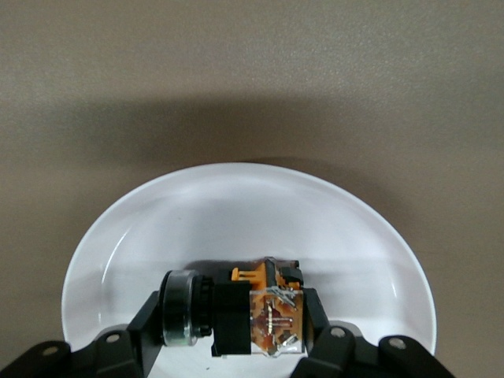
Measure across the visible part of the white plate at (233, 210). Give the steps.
Physical span ~ 15.9 cm
Opposite edges: (74, 255), (415, 258)
Span in the image = sqrt((415 - 74)**2 + (258 - 255)**2) = 341 px
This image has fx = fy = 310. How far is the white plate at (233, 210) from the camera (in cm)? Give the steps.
Depth = focal length * physical span / span in the image = 310 * 15.9 / 341 = 14.5 cm
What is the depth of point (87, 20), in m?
0.132
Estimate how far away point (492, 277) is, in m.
0.155
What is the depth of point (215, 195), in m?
0.146
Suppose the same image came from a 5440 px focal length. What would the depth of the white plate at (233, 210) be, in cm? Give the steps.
Depth = focal length * physical span / span in the image = 5440 * 15.9 / 341 = 253.7 cm
